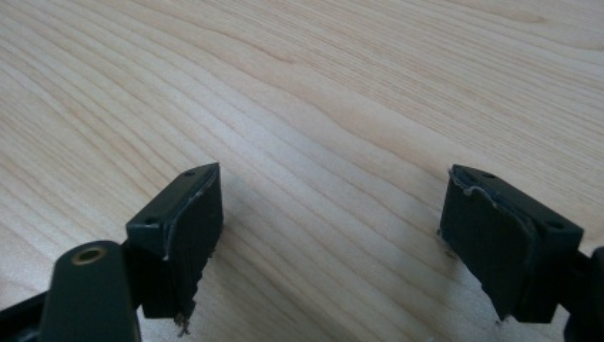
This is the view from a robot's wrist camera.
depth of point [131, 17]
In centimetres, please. 15.5 cm
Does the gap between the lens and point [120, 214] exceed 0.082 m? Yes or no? Yes
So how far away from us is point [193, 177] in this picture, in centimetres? 8.2 cm
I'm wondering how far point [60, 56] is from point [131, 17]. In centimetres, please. 3.8 cm
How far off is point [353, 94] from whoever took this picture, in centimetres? 13.2 cm
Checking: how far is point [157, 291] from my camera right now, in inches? 2.6 in
